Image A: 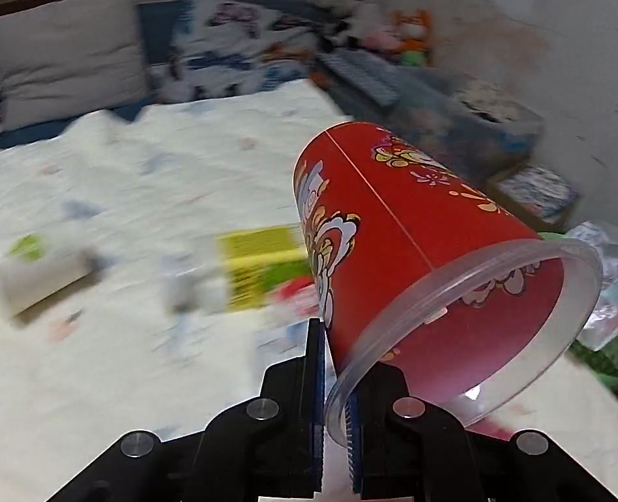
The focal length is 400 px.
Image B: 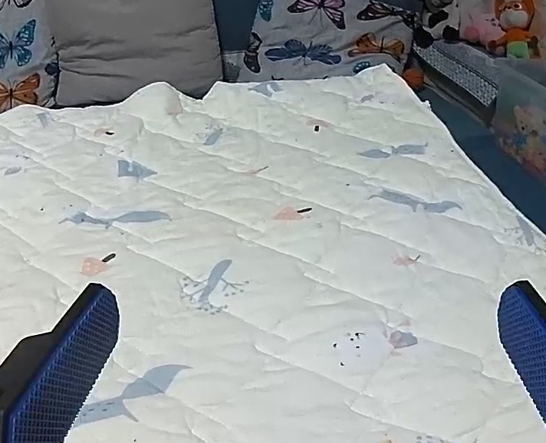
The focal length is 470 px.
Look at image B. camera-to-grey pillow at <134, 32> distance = 1472mm.
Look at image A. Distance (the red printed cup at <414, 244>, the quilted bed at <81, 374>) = 269mm.
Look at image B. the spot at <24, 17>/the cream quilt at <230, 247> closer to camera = The cream quilt at <230, 247>.
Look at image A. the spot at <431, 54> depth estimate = 1374mm.
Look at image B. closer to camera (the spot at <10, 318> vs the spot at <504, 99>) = The spot at <10, 318>.
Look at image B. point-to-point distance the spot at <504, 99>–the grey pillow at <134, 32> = 1203mm.
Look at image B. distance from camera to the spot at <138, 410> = 263mm.
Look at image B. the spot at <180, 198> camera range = 455mm.
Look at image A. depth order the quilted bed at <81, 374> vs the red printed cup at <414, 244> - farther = The quilted bed.
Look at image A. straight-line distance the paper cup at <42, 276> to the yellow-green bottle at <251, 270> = 170mm.
